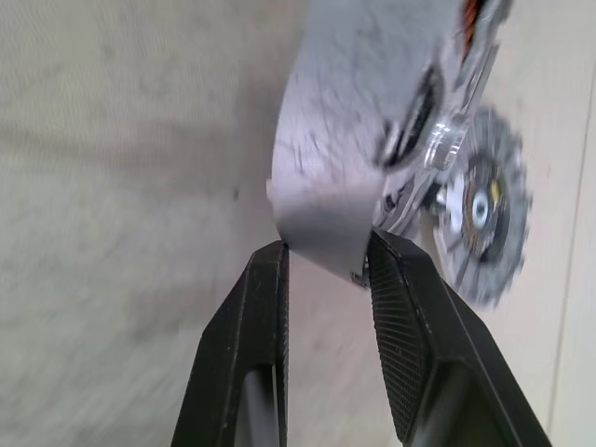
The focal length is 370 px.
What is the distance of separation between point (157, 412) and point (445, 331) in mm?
81

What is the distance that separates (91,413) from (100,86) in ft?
0.27

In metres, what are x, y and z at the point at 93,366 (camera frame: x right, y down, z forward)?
(-0.051, 0.037, 0.093)

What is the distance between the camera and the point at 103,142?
0.305 feet

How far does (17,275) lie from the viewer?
0.09 metres

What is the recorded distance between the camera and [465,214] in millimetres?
162

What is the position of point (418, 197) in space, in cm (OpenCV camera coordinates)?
(4.1, -0.8, 12.1)

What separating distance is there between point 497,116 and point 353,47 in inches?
5.56

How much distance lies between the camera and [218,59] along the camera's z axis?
4.24 inches

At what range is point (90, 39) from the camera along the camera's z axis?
0.09 meters

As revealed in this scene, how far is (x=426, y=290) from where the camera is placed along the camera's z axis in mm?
68

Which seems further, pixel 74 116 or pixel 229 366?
pixel 74 116

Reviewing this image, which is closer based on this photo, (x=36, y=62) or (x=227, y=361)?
(x=227, y=361)

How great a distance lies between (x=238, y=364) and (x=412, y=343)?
1.18 inches

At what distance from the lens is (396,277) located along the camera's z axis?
0.235ft

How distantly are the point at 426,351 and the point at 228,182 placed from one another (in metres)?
0.07

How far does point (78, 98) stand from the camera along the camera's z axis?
9.0 cm

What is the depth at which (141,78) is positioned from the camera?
9.7 centimetres

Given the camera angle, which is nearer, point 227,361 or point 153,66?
point 227,361

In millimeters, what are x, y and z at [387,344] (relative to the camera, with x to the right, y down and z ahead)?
(19, 25, 75)

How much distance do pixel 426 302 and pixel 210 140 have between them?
73mm
